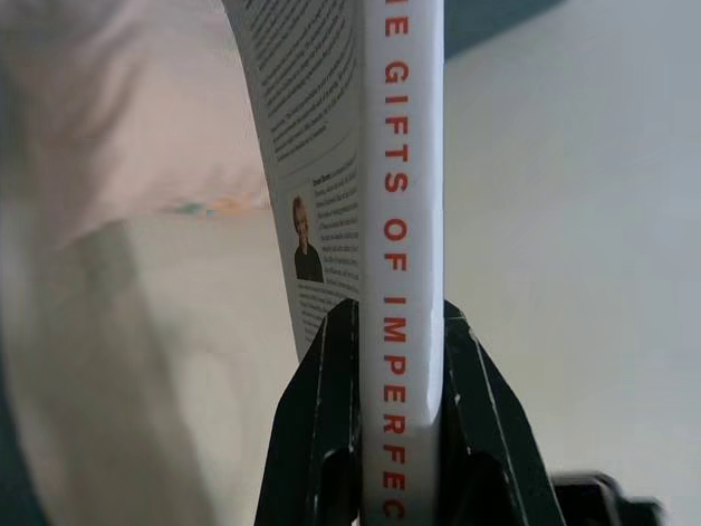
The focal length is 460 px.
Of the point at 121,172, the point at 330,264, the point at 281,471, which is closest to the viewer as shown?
the point at 281,471

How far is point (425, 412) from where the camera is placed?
2.62 inches

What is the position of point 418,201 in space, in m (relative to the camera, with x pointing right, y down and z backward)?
(0.010, -0.009, -0.066)

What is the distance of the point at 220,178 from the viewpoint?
0.495m

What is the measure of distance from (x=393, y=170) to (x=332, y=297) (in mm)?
78

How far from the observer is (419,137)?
0.214ft

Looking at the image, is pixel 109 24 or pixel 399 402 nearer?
pixel 399 402

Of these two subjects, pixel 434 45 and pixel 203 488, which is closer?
pixel 434 45

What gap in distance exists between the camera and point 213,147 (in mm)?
464

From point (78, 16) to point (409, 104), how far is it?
467 millimetres

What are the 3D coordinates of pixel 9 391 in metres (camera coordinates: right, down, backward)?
(-0.382, 0.144, -0.510)

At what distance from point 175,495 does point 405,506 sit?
1.459ft

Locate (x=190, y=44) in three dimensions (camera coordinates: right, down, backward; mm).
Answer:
(-153, -210, -435)

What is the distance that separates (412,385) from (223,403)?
457mm

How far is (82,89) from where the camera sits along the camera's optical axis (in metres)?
0.400

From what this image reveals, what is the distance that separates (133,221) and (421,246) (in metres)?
0.466

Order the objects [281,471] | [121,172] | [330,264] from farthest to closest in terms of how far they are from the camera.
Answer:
[121,172] > [330,264] > [281,471]

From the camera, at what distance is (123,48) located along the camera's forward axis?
1.313 feet

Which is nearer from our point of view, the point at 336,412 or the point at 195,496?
the point at 336,412

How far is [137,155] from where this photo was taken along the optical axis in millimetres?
399

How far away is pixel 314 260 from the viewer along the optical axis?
151mm

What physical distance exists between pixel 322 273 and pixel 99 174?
327 millimetres

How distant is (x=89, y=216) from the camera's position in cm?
38.5
